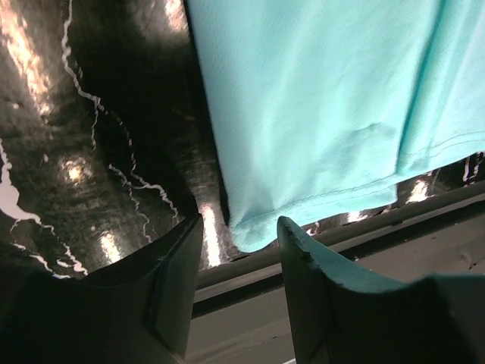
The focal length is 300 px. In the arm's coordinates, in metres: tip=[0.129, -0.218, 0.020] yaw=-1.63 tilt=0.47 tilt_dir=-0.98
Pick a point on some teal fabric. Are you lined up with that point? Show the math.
Teal fabric: pixel (341, 98)
Where the gripper would land: (237, 219)
Gap right in the image ≈ 0.055 m
Gap up in the image ≈ 0.056 m
Image right, in the arm's axes = (cos(yaw), sin(yaw)) = (cos(-1.63), sin(-1.63)) = (-0.059, -0.998)
Image up, in the arm's axes = (-sin(yaw), cos(yaw)) = (0.998, -0.059)
Move = gap right · image right + gap up · image up = 0.055 · (-0.059, -0.998) + 0.056 · (0.998, -0.059) = (0.053, -0.058) m
New position = tip + move = (0.129, -0.218) + (0.053, -0.058) = (0.182, -0.276) m
Length of the move = √(0.053² + (-0.058)²) = 0.079 m
Lined up (within 0.02 m)? 0.079 ≥ 0.02, so no
